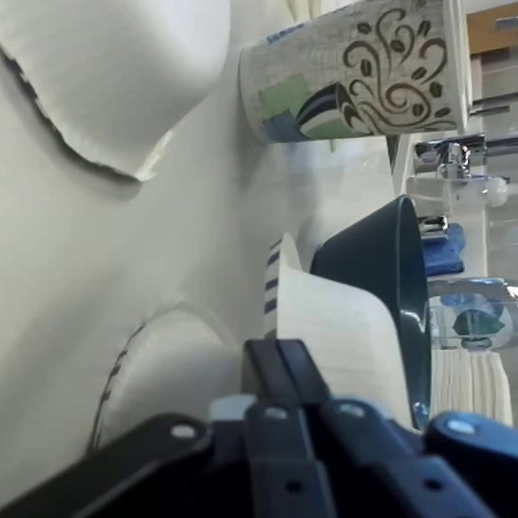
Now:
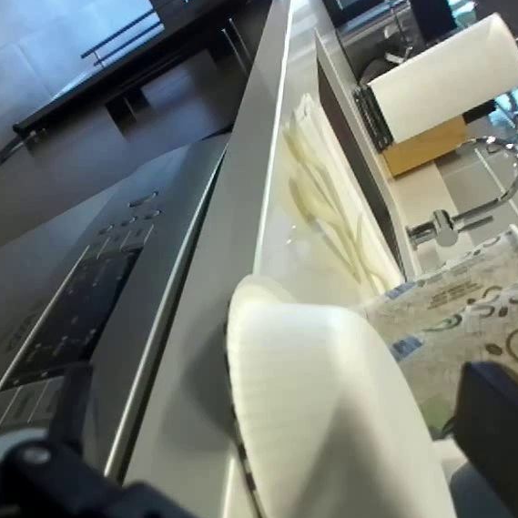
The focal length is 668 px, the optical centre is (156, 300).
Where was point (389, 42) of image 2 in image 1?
out of view
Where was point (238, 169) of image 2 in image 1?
out of view
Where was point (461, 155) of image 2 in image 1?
[511, 54]
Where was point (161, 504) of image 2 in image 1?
on the gripper
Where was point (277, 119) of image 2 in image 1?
out of view
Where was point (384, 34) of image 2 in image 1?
out of view
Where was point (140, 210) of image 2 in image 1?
out of view
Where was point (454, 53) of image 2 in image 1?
out of view
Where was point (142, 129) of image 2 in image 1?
out of view
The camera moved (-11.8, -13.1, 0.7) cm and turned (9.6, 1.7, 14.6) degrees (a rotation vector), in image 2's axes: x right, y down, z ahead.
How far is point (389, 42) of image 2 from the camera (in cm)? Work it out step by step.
Same point in image 1: out of view, so can't triangulate
Estimated depth: about 202.8 cm
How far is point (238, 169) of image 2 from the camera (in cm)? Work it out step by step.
Same point in image 1: out of view, so can't triangulate
Estimated depth: about 42.9 cm
